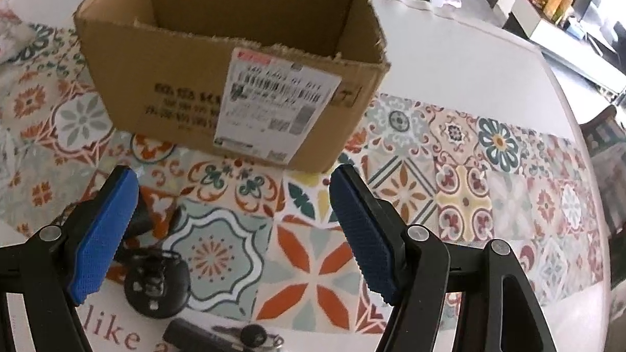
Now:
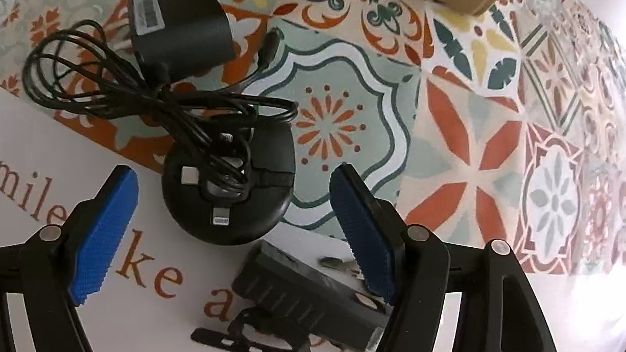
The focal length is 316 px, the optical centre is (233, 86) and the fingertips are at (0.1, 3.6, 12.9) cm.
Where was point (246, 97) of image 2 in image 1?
[160, 251]
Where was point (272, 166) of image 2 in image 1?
[178, 280]
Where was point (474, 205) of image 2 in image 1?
[316, 296]
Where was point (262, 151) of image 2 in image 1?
[172, 273]
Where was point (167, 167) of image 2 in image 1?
[126, 282]
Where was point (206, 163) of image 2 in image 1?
[143, 281]
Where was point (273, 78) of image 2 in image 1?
[180, 234]
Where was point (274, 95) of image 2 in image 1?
[180, 244]
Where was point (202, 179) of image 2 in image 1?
[143, 286]
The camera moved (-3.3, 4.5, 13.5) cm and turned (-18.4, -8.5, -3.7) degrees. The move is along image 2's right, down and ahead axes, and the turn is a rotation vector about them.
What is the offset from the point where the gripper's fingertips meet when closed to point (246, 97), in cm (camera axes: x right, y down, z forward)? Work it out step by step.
Match in image 1: (160, 251)
Lens distortion: too large to triangulate
Estimated depth ≈ 12.0 cm
Right of the camera = (x − centre x) × depth ÷ focal length = (246 − 233) × 12.0 ÷ 316 = 0.5 cm
Down from the camera = (y − centre y) × depth ÷ focal length = (97 − 86) × 12.0 ÷ 316 = 0.4 cm
Offset = (right, down, depth) − fingertips = (0.5, 0.4, 12.0) − (0.1, 3.6, 12.9) = (0.4, -3.2, -0.9) cm
Is that point where the fingertips would close? no
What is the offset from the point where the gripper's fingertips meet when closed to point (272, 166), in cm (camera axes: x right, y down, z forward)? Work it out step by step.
Match in image 1: (178, 280)
Lens distortion: too large to triangulate
Estimated depth ≈ 11.6 cm
Right of the camera = (x − centre x) × depth ÷ focal length = (272 − 233) × 11.6 ÷ 316 = 1.4 cm
Down from the camera = (y − centre y) × depth ÷ focal length = (166 − 86) × 11.6 ÷ 316 = 2.9 cm
Offset = (right, down, depth) − fingertips = (1.4, 2.9, 11.6) − (0.1, 3.6, 12.9) = (1.3, -0.7, -1.3) cm
Is that point where the fingertips would close? yes
